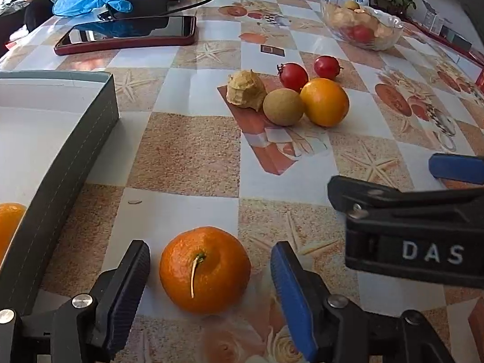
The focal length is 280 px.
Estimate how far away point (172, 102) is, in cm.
19.5
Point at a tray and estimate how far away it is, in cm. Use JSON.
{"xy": [35, 133], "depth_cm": 16.8}
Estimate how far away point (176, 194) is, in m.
0.146
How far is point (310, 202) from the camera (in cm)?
14.4
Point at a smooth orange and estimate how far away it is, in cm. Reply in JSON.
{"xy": [222, 272], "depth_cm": 9.6}
